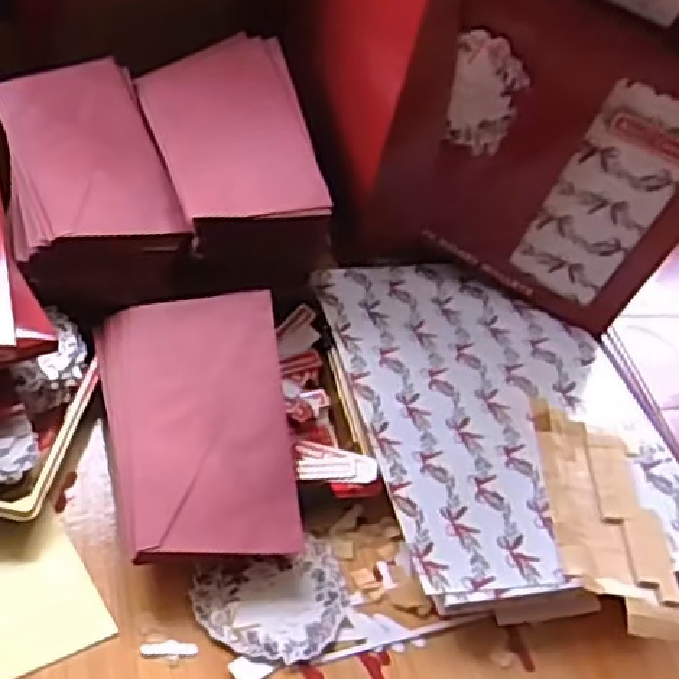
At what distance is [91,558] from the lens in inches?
18.30

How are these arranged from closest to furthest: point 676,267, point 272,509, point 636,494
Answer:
1. point 272,509
2. point 636,494
3. point 676,267

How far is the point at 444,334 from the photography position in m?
0.614

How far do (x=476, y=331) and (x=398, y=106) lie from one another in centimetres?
15.5

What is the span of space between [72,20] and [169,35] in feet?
0.252

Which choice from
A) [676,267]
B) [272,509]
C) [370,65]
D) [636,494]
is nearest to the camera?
[272,509]

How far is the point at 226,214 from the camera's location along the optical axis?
1.885 ft

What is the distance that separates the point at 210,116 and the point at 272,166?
0.236 feet

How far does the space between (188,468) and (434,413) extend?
16.1cm

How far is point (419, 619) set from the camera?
481 millimetres

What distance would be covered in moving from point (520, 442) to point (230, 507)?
185 mm

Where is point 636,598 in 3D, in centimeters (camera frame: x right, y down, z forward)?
(15.4, 13.8, 48.9)

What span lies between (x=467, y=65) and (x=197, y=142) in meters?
0.181

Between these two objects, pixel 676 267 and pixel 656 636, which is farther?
pixel 676 267

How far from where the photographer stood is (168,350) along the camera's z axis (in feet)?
1.721

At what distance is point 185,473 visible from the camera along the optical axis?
1.567 feet

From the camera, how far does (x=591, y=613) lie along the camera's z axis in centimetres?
49.9

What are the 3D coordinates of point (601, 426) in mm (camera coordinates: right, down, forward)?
(160, 57, 586)

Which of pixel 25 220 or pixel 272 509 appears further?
pixel 25 220

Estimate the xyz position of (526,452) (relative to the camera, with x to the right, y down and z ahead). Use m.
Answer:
(0.108, 0.069, 0.548)

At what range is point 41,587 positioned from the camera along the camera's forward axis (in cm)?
45.0

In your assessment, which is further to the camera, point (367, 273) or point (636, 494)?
point (367, 273)

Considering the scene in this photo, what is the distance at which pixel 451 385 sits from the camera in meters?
0.581
